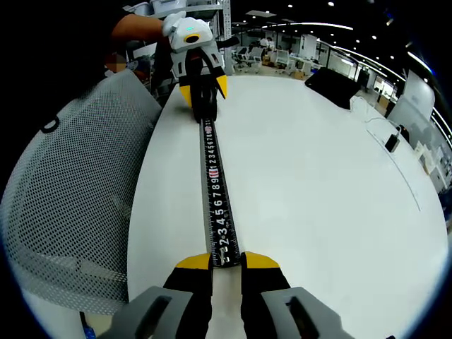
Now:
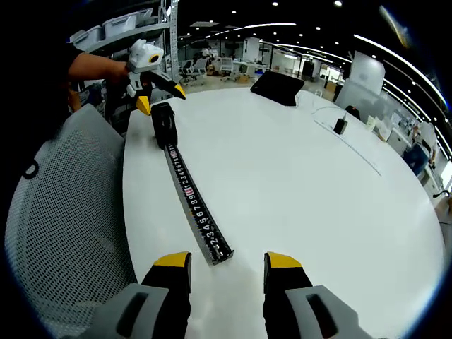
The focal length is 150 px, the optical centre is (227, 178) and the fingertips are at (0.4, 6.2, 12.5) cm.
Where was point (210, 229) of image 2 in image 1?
[224, 226]
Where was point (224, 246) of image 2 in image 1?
[233, 251]
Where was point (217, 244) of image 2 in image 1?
[227, 246]
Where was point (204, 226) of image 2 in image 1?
[218, 219]
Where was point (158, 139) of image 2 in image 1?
[195, 112]
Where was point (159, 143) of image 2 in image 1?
[196, 116]
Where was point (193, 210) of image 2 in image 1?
[212, 197]
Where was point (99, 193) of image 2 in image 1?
[121, 157]
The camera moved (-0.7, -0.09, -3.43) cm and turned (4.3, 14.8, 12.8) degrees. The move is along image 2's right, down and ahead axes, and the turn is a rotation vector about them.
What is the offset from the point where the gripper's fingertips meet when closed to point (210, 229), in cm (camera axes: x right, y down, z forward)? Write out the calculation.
Same point in image 1: (224, 226)
Lens distortion: too large to triangulate
Depth by eye ≈ 16.5 cm
Right of the camera ≈ -2.0 cm
Down from the camera ≈ 5.9 cm
Offset = (right, down, depth) - fingertips = (-2.0, 5.9, 16.5) - (0.4, 6.2, 12.5) = (-2.4, -0.3, 4.0) cm
Between the fingers? no
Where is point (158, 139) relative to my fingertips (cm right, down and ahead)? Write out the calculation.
Same point in image 1: (195, 112)
Lens distortion: too large to triangulate
Depth by eye ≈ 28.3 cm
Right of the camera ≈ -14.5 cm
Down from the camera ≈ -8.3 cm
Offset = (right, down, depth) - fingertips = (-14.5, -8.3, 28.3) - (0.4, 6.2, 12.5) = (-14.9, -14.5, 15.8) cm
Between the fingers? no
